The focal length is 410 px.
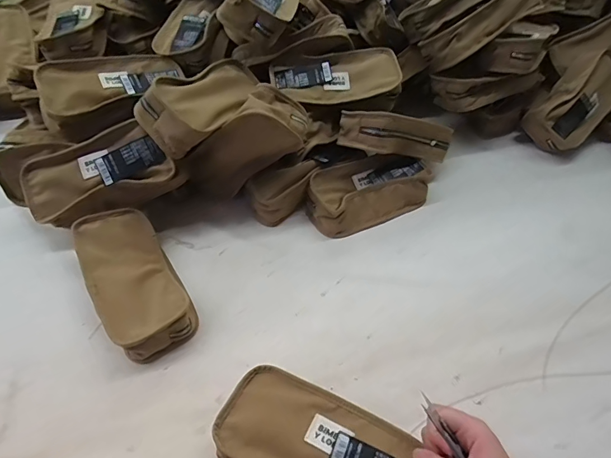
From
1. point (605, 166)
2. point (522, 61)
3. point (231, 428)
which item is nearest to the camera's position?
point (231, 428)

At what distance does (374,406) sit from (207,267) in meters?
0.26

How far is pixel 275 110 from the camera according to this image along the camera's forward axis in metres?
0.48

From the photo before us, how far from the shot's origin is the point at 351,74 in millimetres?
610

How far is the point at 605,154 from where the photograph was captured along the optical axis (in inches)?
28.71

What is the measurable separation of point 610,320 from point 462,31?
440mm

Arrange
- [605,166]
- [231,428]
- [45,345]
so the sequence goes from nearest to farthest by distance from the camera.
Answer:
1. [231,428]
2. [45,345]
3. [605,166]

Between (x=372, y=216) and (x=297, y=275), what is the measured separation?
0.483 ft

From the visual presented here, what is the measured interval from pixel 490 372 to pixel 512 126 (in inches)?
19.94

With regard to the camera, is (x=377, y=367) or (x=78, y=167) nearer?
(x=377, y=367)

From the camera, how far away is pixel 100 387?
1.407 ft

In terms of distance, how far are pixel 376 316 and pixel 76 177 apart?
16.04 inches

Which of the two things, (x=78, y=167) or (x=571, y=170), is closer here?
(x=78, y=167)

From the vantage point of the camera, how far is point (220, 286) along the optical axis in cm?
51.9

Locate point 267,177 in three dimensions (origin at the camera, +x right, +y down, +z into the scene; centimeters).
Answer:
(-5.4, -7.3, 58.2)

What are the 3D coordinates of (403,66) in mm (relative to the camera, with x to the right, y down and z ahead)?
(179, -296, 751)

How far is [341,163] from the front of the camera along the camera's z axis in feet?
2.00

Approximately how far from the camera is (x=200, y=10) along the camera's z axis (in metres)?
0.66

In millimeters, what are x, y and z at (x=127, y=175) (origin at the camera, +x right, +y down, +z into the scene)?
(-216, -66, 500)

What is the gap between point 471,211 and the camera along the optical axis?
25.52 inches

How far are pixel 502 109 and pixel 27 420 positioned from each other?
2.646 feet

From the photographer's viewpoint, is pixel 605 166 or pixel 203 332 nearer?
pixel 203 332

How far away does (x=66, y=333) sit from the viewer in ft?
1.53
